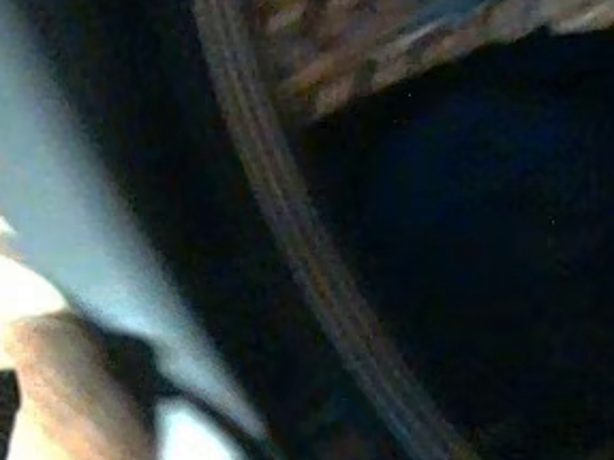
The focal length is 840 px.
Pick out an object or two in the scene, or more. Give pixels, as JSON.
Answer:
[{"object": "dark blue mass", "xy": [542, 234]}]

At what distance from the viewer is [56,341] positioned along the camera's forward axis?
0.17m

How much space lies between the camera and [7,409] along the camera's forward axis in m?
0.11

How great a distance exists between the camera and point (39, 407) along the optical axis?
15.5cm

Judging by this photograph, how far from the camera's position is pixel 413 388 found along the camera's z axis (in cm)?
21.0

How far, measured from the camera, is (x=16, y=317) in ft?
0.54

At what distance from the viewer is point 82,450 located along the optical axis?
15.5 cm

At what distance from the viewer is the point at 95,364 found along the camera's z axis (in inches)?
6.84

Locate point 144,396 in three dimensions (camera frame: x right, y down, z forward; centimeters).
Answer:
(-3.6, 3.7, 18.1)

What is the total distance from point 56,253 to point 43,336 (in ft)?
0.07

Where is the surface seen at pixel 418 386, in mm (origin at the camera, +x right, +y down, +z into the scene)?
(28, 40, 211)

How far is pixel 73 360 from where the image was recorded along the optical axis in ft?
0.55
